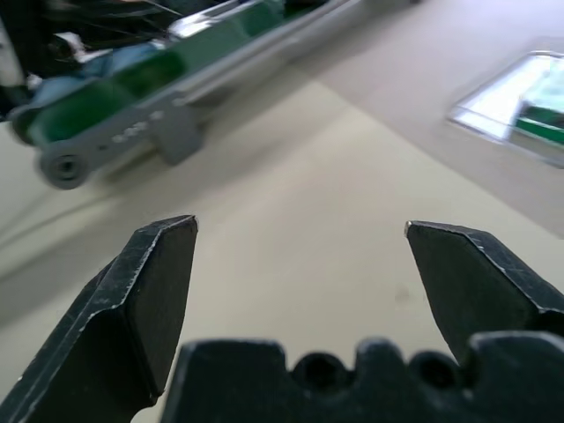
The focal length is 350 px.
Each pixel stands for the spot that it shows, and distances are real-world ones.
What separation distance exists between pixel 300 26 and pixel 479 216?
0.885 ft

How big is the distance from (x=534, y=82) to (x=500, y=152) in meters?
0.115

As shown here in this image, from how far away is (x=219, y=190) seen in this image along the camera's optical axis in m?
0.322

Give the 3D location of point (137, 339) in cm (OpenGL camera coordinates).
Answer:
(-2.5, -2.3, -6.1)

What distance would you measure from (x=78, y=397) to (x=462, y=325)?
0.076 m

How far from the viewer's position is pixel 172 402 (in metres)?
0.043

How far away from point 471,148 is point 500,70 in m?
0.133

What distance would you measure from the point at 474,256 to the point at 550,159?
0.856ft

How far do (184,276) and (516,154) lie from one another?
292 millimetres

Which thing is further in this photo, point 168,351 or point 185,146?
point 185,146

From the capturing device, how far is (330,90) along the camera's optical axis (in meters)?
0.400

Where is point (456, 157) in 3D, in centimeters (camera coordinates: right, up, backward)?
(15.0, 4.6, -29.0)

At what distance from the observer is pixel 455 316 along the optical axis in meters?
0.080

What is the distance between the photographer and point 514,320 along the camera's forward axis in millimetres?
63

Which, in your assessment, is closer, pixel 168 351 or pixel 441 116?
pixel 168 351

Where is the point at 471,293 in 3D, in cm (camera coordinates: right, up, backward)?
(4.1, -1.8, -7.4)

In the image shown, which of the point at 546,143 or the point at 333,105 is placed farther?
the point at 333,105

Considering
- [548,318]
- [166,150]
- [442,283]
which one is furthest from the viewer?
[166,150]

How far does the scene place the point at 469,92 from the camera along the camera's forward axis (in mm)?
346

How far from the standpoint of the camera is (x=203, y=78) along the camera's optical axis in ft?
1.039

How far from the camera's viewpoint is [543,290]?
0.062 meters

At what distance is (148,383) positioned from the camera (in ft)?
0.216

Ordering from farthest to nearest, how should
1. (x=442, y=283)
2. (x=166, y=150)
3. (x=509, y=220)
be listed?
1. (x=166, y=150)
2. (x=509, y=220)
3. (x=442, y=283)
